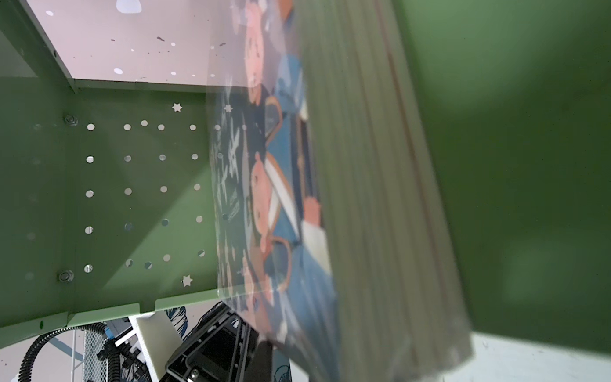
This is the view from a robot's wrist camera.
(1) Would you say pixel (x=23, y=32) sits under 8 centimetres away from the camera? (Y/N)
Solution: N
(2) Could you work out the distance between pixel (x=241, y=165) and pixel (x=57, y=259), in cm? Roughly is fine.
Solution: Best guess: 21 centimetres.
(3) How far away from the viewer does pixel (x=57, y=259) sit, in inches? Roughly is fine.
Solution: The camera is 9 inches from pixel (x=57, y=259).
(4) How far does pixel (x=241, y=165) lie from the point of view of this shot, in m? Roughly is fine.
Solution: That's 0.12 metres.
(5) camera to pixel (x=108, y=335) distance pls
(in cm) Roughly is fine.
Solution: Roughly 28 centimetres.
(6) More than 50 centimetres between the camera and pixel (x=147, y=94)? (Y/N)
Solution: N
